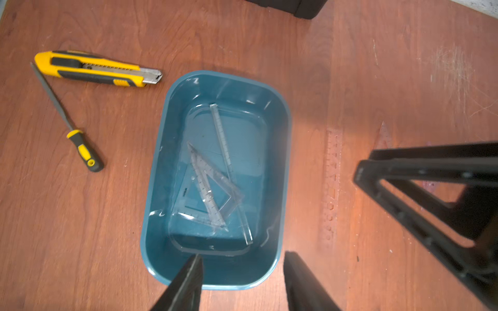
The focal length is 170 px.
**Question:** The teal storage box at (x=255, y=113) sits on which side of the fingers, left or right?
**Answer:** right

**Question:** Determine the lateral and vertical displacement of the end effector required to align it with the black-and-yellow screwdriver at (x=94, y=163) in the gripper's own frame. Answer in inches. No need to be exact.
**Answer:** left: 8 in, then down: 1 in

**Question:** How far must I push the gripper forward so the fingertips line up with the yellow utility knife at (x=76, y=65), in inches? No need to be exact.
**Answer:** 8 in

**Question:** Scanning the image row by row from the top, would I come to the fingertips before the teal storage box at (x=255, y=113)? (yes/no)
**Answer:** no

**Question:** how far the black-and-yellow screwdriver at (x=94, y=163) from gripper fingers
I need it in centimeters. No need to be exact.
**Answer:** 26 cm

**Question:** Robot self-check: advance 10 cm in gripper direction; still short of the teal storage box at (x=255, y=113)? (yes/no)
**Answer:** yes

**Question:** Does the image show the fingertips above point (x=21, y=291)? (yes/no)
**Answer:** yes

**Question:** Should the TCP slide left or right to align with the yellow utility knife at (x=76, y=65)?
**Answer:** left

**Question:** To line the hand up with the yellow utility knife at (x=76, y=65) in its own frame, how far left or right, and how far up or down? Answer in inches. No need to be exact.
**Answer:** left: 9 in, then up: 3 in

